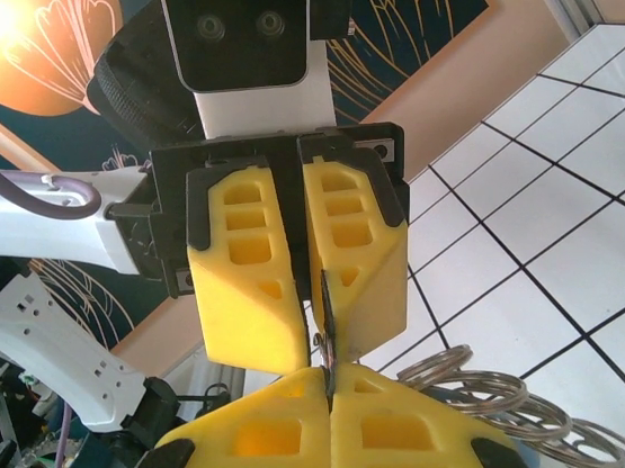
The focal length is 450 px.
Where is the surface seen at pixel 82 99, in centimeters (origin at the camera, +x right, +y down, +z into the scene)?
(-34.5, -20.2, 66.8)

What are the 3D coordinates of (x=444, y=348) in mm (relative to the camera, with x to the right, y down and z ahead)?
(125, 109, 421)

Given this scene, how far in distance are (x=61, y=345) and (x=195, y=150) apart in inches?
15.55

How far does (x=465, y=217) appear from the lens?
0.533 meters

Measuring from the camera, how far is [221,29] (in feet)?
0.465

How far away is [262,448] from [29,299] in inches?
17.76

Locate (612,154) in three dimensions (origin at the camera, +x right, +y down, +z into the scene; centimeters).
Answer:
(29.5, -7.8, 42.7)

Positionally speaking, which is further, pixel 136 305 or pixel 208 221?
pixel 136 305

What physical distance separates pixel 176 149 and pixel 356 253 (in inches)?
3.09

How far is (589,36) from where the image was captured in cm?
59.7

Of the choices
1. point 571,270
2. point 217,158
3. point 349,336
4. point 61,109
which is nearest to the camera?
point 349,336

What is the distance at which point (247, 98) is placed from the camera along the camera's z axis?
0.159 meters

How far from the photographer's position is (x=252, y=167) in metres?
0.142

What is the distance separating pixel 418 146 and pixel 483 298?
0.370 meters

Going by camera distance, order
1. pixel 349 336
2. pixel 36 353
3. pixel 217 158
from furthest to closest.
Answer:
1. pixel 36 353
2. pixel 217 158
3. pixel 349 336

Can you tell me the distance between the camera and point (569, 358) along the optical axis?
326 millimetres

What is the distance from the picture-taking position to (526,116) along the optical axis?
1.903ft

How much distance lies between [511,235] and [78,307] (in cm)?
75.8

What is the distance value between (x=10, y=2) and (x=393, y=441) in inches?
30.21

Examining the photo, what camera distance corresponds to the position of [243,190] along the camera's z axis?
0.135 metres

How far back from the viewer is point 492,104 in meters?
0.707

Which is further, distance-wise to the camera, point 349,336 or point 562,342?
point 562,342
